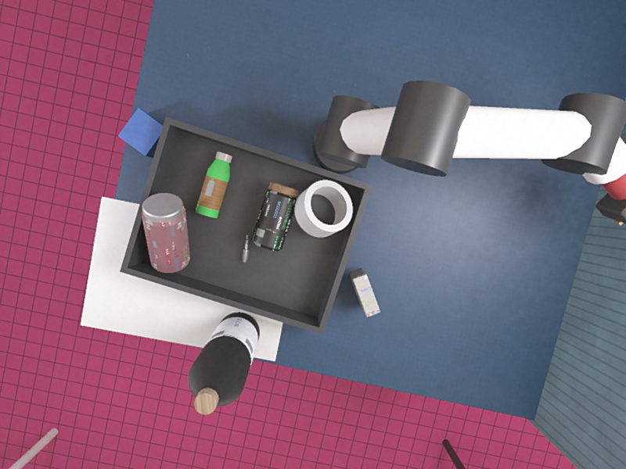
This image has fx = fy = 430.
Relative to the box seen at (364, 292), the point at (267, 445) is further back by 0.859 metres.
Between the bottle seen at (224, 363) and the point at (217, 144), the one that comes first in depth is the bottle seen at (224, 363).
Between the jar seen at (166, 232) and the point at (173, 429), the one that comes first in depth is the jar seen at (166, 232).
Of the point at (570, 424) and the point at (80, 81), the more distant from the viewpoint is the point at (80, 81).
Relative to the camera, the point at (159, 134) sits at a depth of 0.804 metres.
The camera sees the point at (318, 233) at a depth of 0.799 metres.
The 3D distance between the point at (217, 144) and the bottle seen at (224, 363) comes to 0.434 metres.
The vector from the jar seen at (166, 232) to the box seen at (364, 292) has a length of 0.377 metres.
